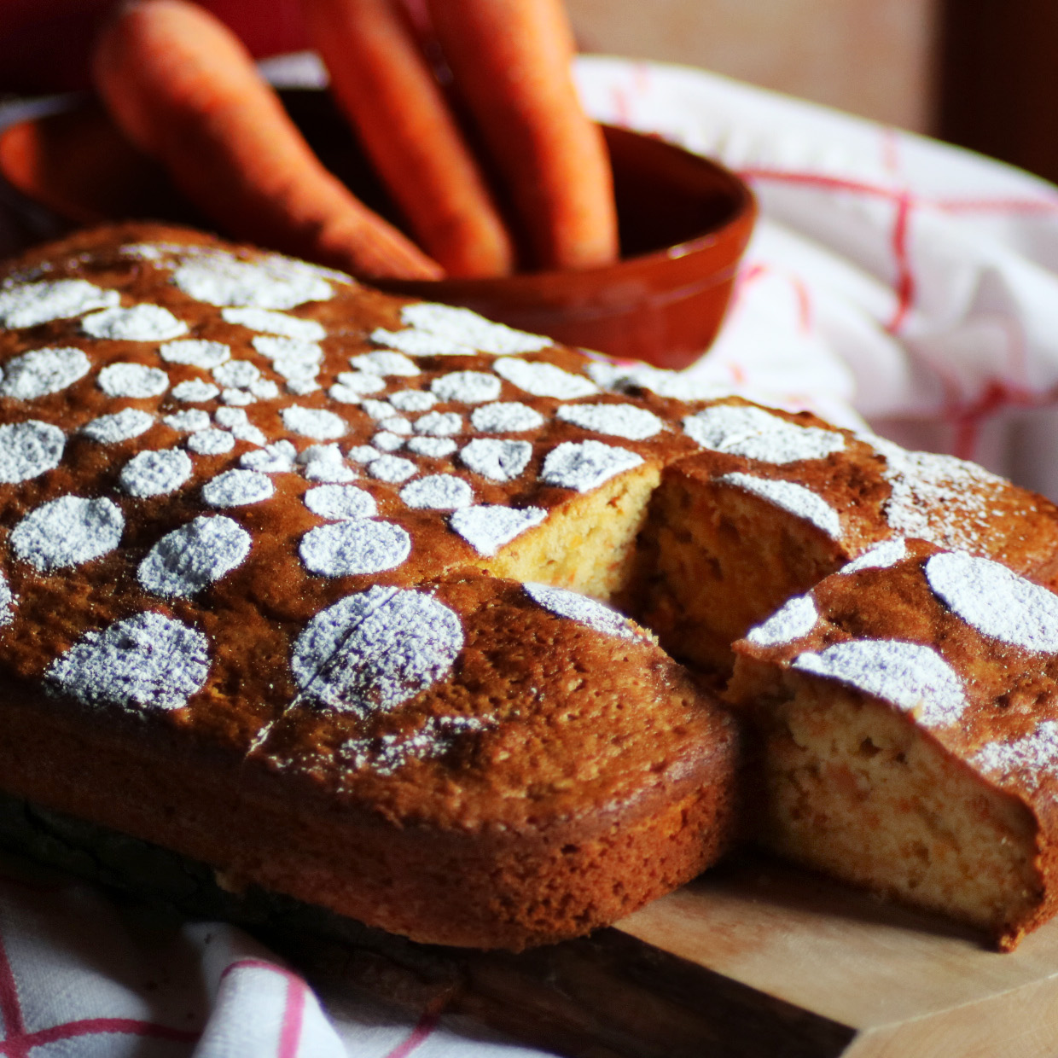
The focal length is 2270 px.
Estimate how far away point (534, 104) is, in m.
0.584
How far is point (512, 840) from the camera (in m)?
0.350
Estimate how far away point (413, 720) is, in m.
0.362
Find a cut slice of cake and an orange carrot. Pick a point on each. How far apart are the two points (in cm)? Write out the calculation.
Cut slice of cake: at (961, 737), depth ≈ 35.8 cm
Orange carrot: at (235, 140), depth ≈ 57.8 cm
Difference across the image ≈ 18.6 cm
Depth difference = 57.8 - 35.8 = 22.0 cm
Distance = √(difference across the image² + depth difference²) = √(18.6² + 22.0²) = 28.8 cm
